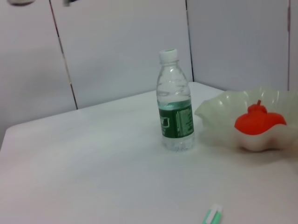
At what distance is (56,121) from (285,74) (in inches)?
22.79

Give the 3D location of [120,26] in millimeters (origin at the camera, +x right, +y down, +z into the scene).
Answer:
(-93, -254, 835)

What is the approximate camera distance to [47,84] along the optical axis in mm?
814

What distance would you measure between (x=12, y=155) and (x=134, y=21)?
497 millimetres

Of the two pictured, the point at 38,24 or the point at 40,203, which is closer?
the point at 40,203

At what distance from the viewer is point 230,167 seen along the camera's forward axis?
43.7 centimetres

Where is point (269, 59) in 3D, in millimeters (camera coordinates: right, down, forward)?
(261, -118, 635)

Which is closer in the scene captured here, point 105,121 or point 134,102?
point 105,121

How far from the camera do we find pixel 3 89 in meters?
0.778

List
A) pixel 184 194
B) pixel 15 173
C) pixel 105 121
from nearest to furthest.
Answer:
pixel 184 194, pixel 15 173, pixel 105 121

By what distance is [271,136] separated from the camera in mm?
427

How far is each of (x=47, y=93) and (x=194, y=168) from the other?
21.48 inches

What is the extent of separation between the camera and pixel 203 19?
823 mm

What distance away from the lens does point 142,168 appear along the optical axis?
1.557 ft

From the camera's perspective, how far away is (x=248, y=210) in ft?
1.135

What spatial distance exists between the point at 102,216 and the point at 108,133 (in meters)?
0.284

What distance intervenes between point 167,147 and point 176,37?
0.493 metres

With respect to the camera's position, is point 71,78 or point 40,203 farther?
point 71,78

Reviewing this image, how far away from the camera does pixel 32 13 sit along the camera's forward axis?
29.38 inches

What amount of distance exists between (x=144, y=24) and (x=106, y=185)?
56.5 centimetres

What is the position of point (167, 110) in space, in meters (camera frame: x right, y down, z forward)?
(0.027, -0.003, 0.483)

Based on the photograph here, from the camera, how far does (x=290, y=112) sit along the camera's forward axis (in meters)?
0.540

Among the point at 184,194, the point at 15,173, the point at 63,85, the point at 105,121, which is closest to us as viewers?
the point at 184,194
